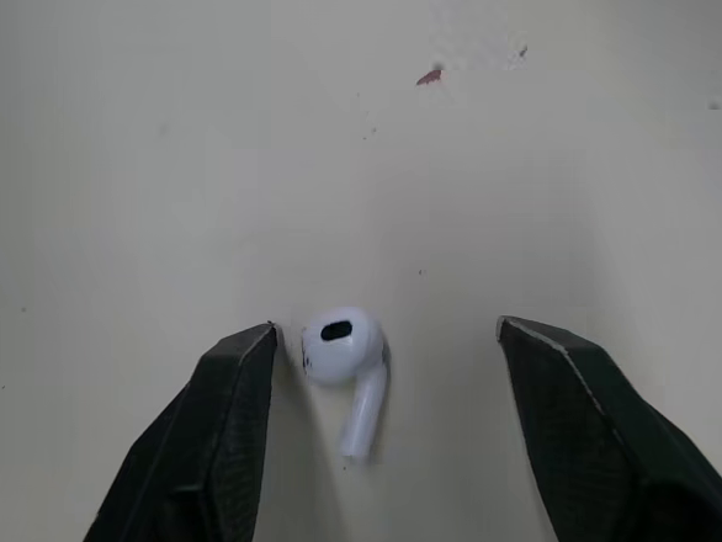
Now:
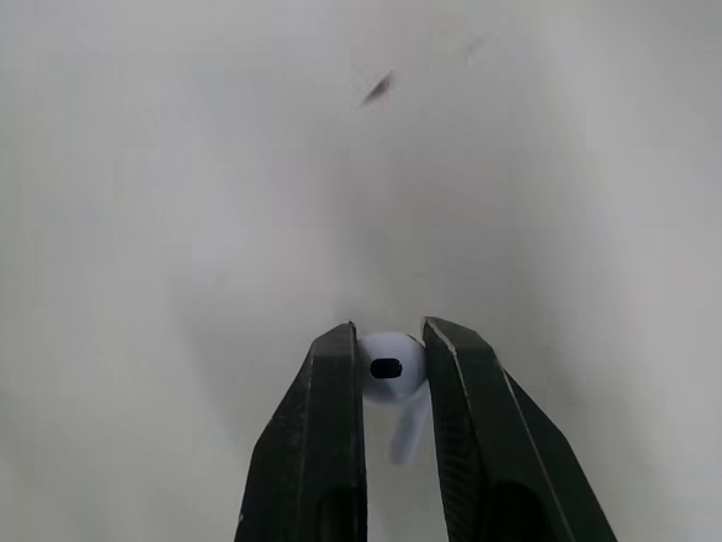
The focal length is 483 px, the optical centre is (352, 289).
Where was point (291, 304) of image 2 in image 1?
[314, 243]
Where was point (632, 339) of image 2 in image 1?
out of view
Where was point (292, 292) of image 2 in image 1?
[318, 230]
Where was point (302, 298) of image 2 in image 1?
[328, 238]
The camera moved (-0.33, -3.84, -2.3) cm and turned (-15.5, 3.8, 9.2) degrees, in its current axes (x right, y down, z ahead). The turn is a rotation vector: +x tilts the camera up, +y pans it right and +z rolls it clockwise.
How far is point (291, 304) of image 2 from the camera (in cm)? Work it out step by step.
Same point in image 1: (314, 243)
Lens distortion: small
Corrected for the turn = (314, 243) rotated by (15.5, -3.8, -9.2) degrees = (260, 114)
Disparity in y = 114 - 304 = -190 px
Pixels from centre = 114 - 289 = -175 px
Depth = (focal length * move down - pixels from centre * move ahead) / disparity = (483 * (-3.84) - (-175) * (-2.3)) / (-190) = (-1854.72 - 402.5) / (-190) = -2257.22 / (-190) = 11.9 cm
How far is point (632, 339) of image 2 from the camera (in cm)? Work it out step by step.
Same point in image 1: out of view, so can't triangulate
Depth ~ 12.4 cm
